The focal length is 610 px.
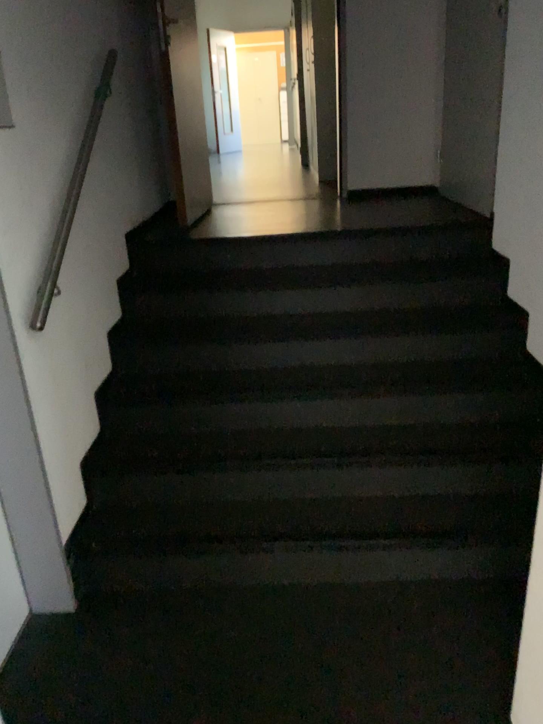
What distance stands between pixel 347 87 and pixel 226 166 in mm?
975

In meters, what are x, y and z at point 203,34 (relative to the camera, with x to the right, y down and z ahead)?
(-0.42, -2.01, 3.81)

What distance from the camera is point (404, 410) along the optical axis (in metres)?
2.54

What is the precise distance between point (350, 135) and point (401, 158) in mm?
379

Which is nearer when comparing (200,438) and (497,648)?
(497,648)

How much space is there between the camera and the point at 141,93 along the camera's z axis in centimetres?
359

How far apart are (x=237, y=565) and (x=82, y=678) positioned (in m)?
0.61

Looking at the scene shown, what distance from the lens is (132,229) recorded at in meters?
3.30

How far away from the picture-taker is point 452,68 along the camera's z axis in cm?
343

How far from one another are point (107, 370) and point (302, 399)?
888 mm

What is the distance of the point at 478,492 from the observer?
2289mm

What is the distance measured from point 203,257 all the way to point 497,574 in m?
1.99

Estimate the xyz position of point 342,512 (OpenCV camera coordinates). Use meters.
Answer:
(0.27, 0.58, 2.24)

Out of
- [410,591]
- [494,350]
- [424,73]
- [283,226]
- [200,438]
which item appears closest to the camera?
[410,591]

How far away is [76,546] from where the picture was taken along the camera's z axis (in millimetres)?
2148

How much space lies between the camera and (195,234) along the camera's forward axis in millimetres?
3475

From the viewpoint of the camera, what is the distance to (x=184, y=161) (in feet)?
12.3

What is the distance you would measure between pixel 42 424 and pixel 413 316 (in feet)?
5.50

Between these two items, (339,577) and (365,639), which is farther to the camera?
(339,577)

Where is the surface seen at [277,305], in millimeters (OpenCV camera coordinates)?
(33, -232, 2891)

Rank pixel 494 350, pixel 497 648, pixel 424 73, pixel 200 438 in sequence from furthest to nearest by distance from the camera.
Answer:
pixel 424 73 → pixel 494 350 → pixel 200 438 → pixel 497 648

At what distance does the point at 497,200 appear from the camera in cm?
279

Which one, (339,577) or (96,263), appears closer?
(339,577)
